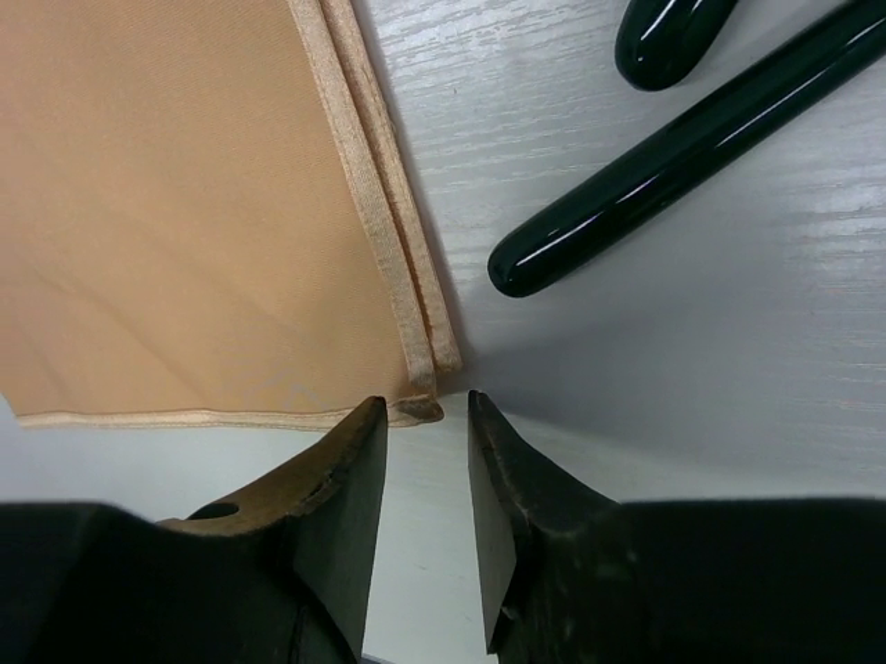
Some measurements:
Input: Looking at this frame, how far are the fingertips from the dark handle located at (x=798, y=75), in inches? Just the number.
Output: 4.2
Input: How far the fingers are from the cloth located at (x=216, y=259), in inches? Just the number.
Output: 3.1
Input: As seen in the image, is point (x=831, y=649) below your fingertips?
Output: yes
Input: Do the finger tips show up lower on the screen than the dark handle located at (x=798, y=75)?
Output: yes
